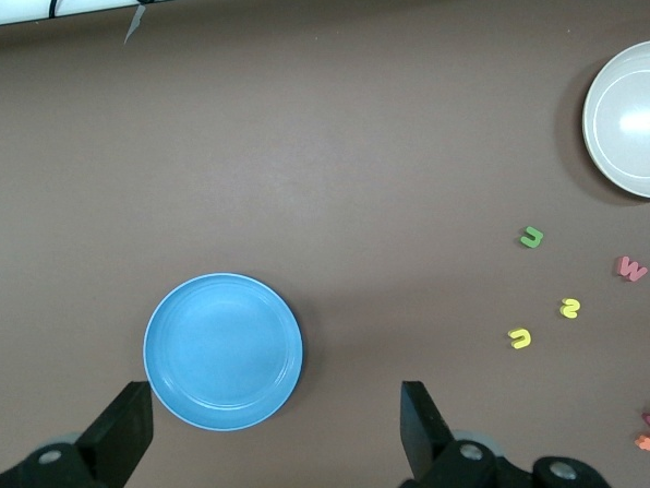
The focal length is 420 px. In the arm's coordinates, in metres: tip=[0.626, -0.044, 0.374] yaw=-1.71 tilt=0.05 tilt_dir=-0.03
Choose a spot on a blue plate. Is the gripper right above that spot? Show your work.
Blue plate: at (221, 341)
Going straight down, the gripper lands at: (298, 268)
Offset right in the picture ≈ -0.100 m
Offset up in the picture ≈ -0.091 m
Picture right, in the arm's axes = (cos(yaw), sin(yaw)) = (cos(-1.71), sin(-1.71)) = (-0.139, -0.990)
Picture up, in the arm's axes = (-sin(yaw), cos(yaw)) = (0.990, -0.139)
Move = offset right * picture right + offset up * picture up = -0.100 * (-0.139, -0.990) + (-0.091) * (0.990, -0.139) = (-0.076, 0.112) m
New position = tip + move = (0.626, -0.044) + (-0.076, 0.112) = (0.550, 0.068) m
Length of the move = sqrt((-0.076)^2 + 0.112^2) = 0.135 m
Lined up (within 0.02 m)? 0.135 >= 0.02, so no
